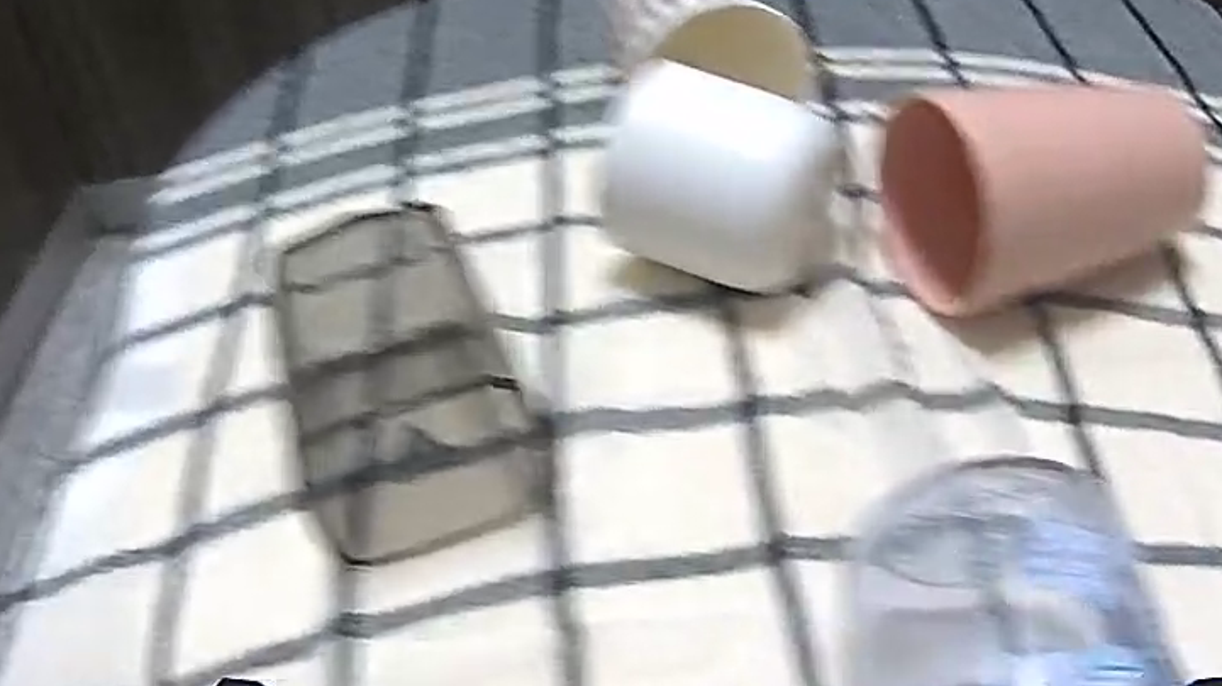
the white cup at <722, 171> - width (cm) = 7
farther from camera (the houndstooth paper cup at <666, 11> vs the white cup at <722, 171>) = houndstooth paper cup
